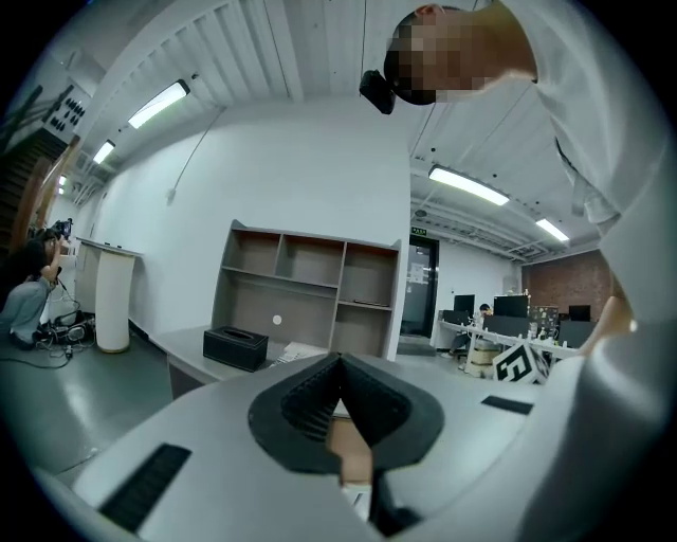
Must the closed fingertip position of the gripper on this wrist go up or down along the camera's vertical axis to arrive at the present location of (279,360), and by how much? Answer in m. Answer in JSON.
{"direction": "down", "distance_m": 0.251}

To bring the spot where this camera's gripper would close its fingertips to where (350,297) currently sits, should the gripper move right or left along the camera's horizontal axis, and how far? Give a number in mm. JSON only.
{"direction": "right", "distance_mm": 57}

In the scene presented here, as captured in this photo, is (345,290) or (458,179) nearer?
(345,290)

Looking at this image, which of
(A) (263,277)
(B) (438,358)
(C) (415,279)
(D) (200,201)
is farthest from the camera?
(C) (415,279)

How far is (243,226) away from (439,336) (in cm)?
380.0

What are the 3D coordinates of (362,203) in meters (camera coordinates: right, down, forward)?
(0.142, -0.410, 0.882)

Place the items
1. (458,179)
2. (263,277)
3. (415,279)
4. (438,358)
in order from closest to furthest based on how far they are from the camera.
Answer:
(263,277) → (458,179) → (438,358) → (415,279)

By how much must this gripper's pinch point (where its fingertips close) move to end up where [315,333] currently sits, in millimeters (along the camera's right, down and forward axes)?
(-123, 258, 680)

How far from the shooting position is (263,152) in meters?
0.968

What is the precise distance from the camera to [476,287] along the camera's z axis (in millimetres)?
3169

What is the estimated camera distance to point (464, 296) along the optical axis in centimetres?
247.6

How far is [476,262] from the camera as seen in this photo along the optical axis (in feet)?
10.675

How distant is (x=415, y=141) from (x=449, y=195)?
116.3cm

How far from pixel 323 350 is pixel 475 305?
4.158m

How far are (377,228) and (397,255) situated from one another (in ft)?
0.748

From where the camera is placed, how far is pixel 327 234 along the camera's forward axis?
86.2 cm

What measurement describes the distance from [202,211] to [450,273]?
14.098ft

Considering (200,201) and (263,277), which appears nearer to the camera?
(263,277)

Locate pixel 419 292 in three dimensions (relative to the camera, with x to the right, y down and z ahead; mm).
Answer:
(1817, 425, 3320)

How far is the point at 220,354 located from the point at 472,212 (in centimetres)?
368.3

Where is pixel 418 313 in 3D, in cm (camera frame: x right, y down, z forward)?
(178.2, 89.2, 326.4)

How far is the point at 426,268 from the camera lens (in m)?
3.379

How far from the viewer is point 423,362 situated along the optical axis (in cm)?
247.2

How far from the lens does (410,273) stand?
3.387 meters

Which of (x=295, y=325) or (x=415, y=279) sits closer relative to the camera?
(x=295, y=325)

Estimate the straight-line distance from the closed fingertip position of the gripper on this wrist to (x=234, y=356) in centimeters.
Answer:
51.1

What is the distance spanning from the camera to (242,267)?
32.76 inches
